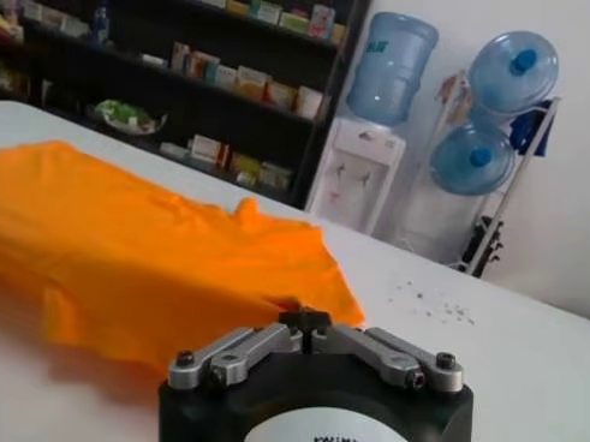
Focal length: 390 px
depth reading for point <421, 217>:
2.0 meters.
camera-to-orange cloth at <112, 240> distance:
0.4 meters.
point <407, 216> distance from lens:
2.0 meters.
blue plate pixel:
Blue plate not visible.
